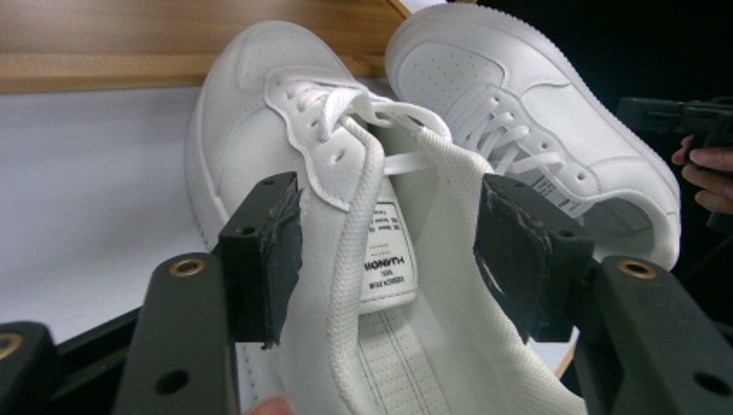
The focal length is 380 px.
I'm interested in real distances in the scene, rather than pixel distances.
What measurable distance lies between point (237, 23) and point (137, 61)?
0.11 metres

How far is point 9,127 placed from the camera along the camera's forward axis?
7.06 inches

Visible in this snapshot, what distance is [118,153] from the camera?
0.645 feet

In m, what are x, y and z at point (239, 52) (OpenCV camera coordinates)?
(-0.069, -0.084, 0.203)

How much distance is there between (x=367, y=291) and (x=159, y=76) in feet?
0.62

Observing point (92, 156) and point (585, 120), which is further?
point (585, 120)

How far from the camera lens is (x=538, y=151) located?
26.0cm

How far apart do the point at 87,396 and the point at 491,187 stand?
0.10m

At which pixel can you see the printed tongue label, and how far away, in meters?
(393, 251), 0.164 meters

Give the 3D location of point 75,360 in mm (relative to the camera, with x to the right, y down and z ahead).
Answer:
(-50, 26, 64)

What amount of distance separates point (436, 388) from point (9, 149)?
0.22 meters

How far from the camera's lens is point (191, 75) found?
24.4 cm

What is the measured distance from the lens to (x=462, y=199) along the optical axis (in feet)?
0.47

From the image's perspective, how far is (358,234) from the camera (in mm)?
104

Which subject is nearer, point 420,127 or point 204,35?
point 420,127

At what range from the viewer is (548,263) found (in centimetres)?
7.8

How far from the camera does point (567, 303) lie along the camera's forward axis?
0.263ft

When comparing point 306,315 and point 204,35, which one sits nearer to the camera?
point 306,315
